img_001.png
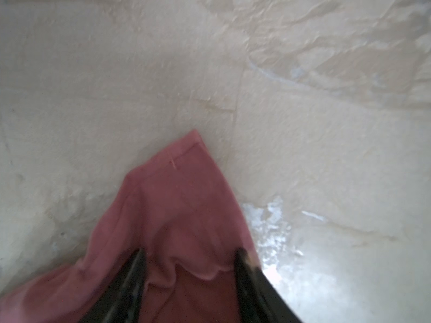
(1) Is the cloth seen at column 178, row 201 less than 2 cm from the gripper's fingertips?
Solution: No
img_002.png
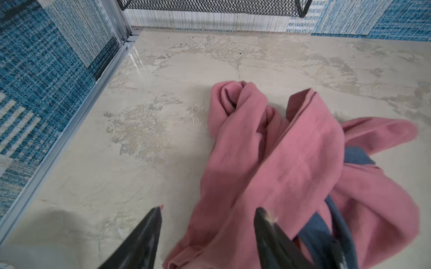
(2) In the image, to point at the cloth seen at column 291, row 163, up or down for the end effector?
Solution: In the wrist camera image, pointing straight at the cloth seen at column 291, row 163 requires the gripper to move up.
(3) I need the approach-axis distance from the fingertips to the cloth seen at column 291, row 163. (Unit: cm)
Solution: Ignoring sideways offset, the cloth seen at column 291, row 163 is ahead of the fingertips along the approach axis by 3.0 cm.
